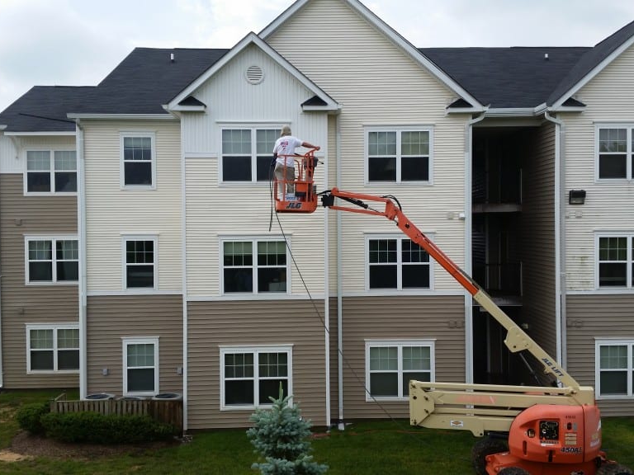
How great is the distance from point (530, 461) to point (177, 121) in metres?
13.0

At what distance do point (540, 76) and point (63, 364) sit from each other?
770 inches

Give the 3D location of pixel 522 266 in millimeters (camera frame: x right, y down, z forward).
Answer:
(7180, 1026, 19333)

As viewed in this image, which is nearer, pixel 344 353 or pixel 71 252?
pixel 344 353

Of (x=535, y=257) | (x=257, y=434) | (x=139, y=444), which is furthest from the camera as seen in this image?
(x=535, y=257)

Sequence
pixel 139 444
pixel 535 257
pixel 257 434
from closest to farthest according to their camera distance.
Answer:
pixel 257 434 → pixel 139 444 → pixel 535 257

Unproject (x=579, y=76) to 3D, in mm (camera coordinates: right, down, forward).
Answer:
(7954, -4882, 16707)

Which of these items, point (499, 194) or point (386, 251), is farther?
point (499, 194)

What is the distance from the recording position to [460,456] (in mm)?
13487

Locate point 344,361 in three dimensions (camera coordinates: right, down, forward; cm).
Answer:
(82, 367, 1633)

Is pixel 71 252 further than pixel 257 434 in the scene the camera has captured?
Yes

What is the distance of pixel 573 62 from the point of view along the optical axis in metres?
20.3

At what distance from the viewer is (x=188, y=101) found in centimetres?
1529

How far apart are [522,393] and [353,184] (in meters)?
7.33

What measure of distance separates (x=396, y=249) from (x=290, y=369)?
467cm

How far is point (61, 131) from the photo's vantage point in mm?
18747

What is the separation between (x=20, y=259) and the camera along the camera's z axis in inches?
768

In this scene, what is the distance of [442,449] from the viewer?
14.0m

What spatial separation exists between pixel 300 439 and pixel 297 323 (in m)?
5.60

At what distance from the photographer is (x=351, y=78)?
1639 centimetres

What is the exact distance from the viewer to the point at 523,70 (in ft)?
64.1

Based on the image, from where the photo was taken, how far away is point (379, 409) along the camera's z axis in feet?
53.4

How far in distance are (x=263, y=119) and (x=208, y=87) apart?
1.78 m
